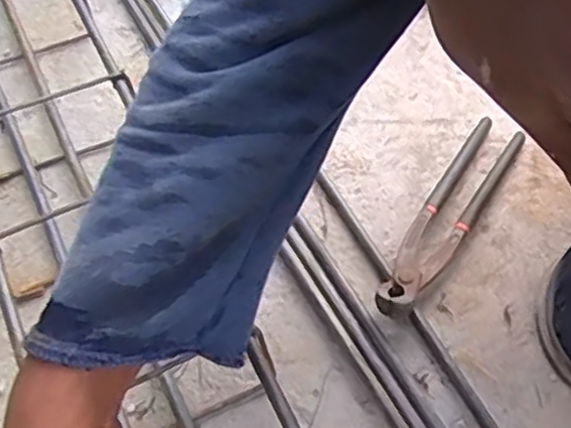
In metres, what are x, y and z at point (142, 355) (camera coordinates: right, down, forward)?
(-0.065, 0.066, 0.330)

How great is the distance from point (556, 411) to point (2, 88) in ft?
1.869

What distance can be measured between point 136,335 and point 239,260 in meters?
0.062

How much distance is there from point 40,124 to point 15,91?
67 millimetres

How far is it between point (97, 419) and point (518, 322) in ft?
1.045

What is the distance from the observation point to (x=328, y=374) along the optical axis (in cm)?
49.0

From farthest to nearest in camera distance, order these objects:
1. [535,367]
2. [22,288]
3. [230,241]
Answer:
[22,288], [535,367], [230,241]

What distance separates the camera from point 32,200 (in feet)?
1.974

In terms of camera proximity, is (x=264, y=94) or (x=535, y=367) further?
(x=535, y=367)

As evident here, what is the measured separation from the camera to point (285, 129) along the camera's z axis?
0.328 metres

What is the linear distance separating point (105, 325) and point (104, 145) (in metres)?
0.344

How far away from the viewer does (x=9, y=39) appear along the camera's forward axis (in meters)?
0.719

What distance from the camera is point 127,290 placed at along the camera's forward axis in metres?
0.319

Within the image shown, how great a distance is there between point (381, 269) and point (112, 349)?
0.273 metres

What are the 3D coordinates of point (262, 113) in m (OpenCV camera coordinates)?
(-0.010, -0.048, 0.329)

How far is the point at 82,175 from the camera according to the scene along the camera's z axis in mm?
588

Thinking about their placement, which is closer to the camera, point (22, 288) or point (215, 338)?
point (215, 338)

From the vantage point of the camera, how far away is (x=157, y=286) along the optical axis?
325mm

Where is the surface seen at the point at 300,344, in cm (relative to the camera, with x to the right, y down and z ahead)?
(1.3, 9.4, 50.4)

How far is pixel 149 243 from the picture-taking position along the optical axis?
322 mm

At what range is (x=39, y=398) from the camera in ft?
1.006

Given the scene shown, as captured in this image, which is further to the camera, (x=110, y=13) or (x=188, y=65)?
(x=110, y=13)

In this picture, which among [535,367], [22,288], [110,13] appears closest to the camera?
[535,367]
